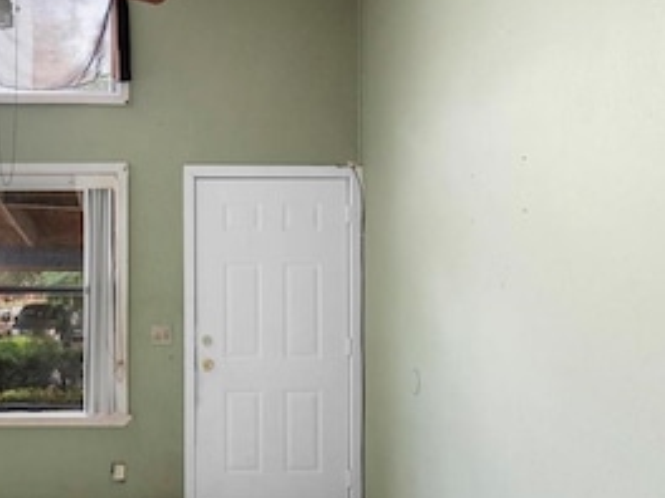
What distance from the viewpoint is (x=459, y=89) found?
3.49 meters

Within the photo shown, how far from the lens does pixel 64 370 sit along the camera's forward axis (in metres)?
4.38

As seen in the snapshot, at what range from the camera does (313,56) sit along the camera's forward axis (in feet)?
15.4

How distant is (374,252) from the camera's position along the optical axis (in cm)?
452

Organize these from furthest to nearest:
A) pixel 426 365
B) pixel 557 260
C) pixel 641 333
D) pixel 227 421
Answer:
pixel 227 421
pixel 426 365
pixel 557 260
pixel 641 333

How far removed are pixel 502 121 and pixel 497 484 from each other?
1332 mm

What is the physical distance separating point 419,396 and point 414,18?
1772mm

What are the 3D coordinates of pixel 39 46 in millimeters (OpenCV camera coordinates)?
(-1696, -1181, 4398)

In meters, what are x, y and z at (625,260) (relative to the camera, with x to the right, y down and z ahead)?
(0.77, 0.04, 2.41)

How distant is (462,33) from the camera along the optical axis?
3470mm

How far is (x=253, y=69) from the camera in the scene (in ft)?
15.1

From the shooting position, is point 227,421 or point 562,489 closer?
point 562,489

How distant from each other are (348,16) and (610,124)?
8.33ft

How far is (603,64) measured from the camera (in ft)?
8.38

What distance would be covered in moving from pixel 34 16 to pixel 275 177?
1684 millimetres

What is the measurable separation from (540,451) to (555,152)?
3.22 feet

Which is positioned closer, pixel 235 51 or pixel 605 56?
pixel 605 56

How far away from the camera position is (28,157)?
14.1ft

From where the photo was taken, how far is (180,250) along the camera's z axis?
14.6 feet

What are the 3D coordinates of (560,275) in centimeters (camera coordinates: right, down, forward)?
(69, 10, 272)

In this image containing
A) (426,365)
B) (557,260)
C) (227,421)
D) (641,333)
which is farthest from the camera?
(227,421)

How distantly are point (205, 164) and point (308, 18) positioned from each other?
3.32 feet
